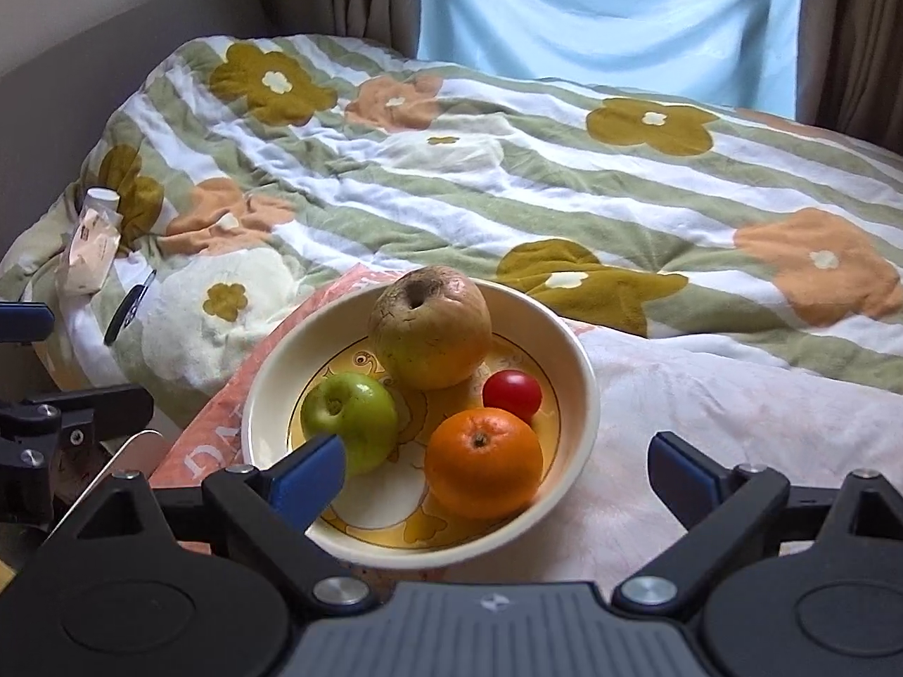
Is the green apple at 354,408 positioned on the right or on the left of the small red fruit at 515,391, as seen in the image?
left
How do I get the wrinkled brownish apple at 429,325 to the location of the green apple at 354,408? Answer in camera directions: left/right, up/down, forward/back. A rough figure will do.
4 centimeters left / 4 centimeters down / 3 centimeters back
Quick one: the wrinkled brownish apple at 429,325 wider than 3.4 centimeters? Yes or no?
yes
